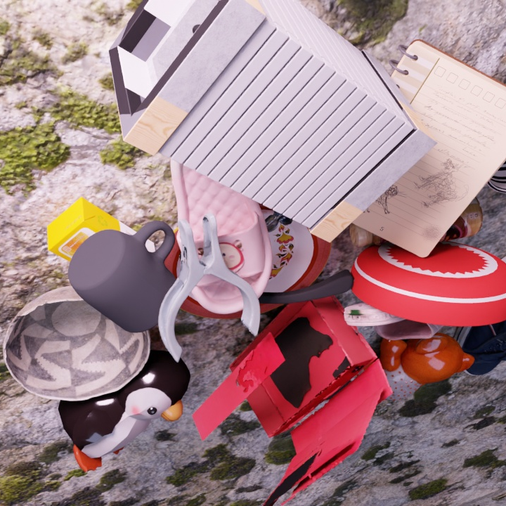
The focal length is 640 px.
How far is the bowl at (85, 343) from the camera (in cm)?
82.1
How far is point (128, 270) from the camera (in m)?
0.666
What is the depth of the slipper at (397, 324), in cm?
89.6
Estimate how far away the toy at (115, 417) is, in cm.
91.2
